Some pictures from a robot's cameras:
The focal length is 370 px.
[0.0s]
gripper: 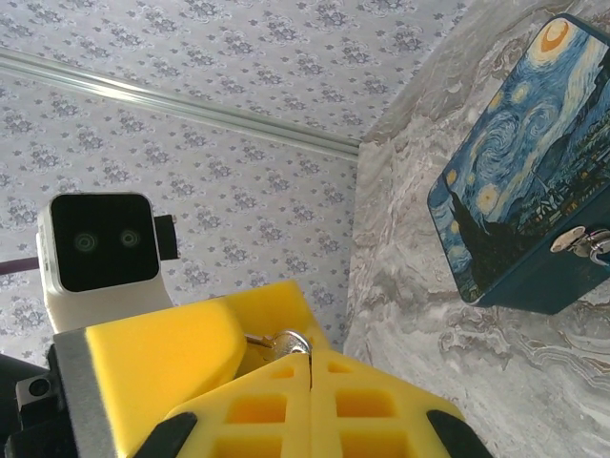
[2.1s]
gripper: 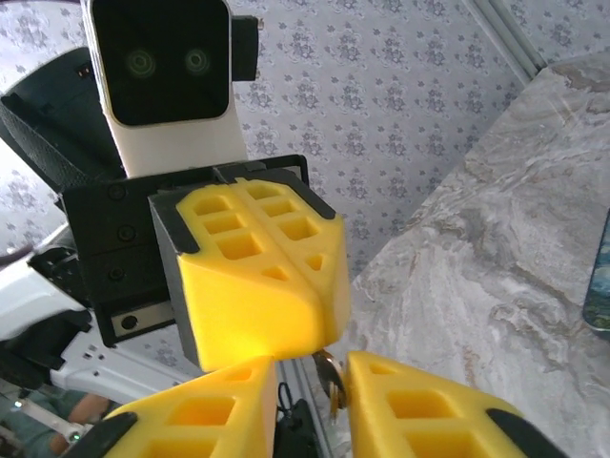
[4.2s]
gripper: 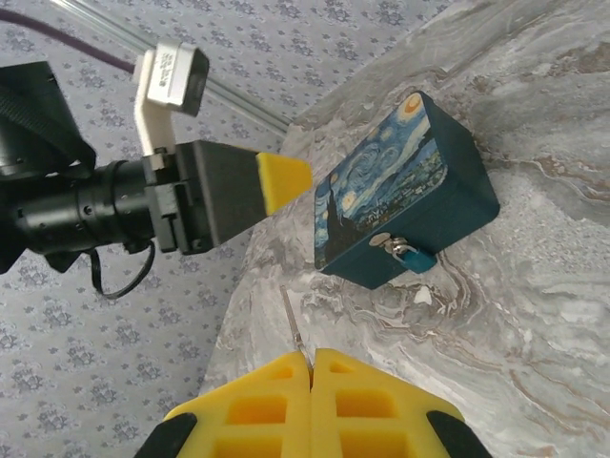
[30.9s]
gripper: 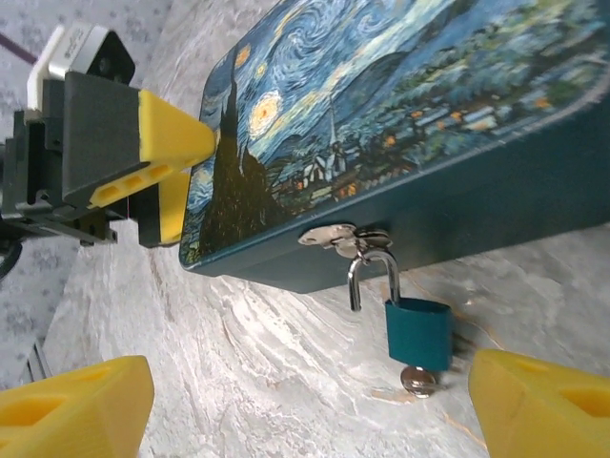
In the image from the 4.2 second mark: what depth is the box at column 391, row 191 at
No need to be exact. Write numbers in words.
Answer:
three hundred thirty-three millimetres
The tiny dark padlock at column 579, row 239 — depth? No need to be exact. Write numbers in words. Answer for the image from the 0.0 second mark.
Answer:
two hundred sixteen millimetres
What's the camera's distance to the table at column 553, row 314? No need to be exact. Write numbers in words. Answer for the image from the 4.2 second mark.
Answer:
two hundred fifty-two millimetres
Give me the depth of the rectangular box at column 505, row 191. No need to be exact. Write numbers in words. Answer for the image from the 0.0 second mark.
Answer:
two hundred fifty-eight millimetres
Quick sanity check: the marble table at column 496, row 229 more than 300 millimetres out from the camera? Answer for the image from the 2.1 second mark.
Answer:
yes
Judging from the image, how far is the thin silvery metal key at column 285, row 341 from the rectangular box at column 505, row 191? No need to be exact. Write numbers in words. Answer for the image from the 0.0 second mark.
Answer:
two hundred fourteen millimetres
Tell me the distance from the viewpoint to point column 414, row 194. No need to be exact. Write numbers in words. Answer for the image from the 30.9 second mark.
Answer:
one hundred one millimetres
